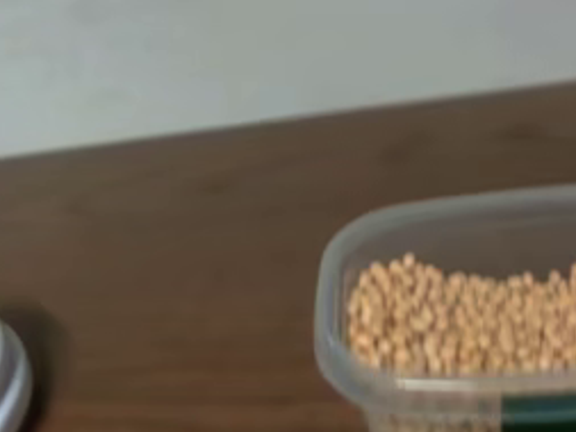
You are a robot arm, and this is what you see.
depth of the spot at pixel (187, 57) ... 60.4 centimetres
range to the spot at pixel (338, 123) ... 60.3 centimetres
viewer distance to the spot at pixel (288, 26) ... 58.6 centimetres
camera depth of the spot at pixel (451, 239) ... 32.4 centimetres
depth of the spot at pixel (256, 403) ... 34.5 centimetres
